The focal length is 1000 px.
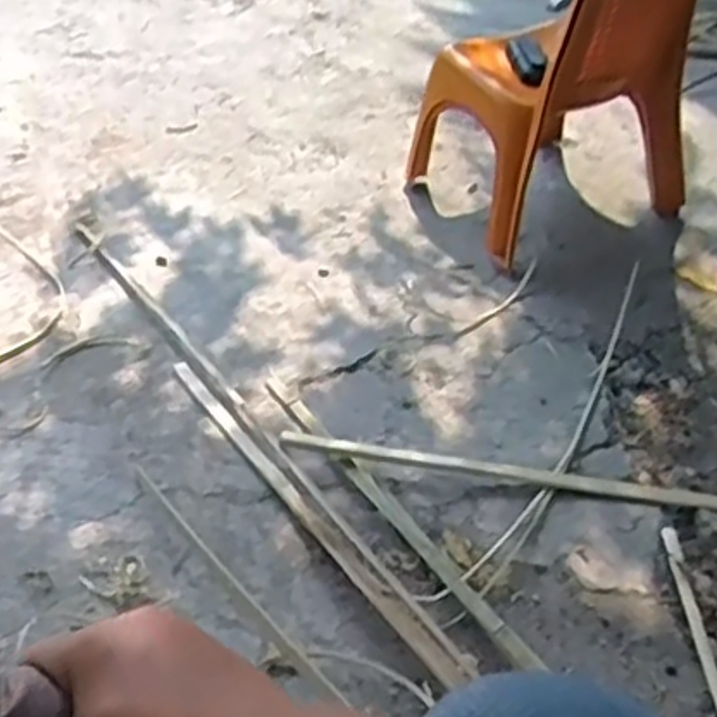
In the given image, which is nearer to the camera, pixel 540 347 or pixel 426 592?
pixel 426 592

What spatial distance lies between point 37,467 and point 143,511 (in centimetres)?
14.2

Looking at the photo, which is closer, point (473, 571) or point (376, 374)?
point (473, 571)

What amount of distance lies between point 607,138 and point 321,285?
0.911 meters

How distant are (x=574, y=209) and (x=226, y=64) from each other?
85.5cm

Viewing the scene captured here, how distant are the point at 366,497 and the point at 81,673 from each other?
28.81 inches

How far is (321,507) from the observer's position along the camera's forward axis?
108.5 cm

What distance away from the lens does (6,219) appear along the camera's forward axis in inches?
61.41

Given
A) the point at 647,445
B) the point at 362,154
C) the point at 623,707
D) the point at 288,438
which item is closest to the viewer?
the point at 623,707

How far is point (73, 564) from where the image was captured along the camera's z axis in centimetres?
103.0

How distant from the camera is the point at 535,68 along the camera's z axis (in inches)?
64.50

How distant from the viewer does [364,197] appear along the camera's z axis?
1.726 m

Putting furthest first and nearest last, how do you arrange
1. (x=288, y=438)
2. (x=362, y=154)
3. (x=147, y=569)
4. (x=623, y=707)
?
1. (x=362, y=154)
2. (x=288, y=438)
3. (x=147, y=569)
4. (x=623, y=707)

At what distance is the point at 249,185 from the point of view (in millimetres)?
1722

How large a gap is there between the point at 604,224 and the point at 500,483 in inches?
29.34

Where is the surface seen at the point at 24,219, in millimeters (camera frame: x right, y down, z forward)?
(-517, -215, 1567)

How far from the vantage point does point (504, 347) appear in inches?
54.68

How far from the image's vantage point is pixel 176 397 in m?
1.245

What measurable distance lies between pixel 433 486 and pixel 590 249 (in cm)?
69.8

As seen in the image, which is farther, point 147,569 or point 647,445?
point 647,445

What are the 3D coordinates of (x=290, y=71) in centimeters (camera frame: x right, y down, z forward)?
(-14.6, -61.5, 216.6)

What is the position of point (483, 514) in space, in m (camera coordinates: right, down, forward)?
(0.142, 0.177, 1.127)

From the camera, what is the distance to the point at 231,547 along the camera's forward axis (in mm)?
1056
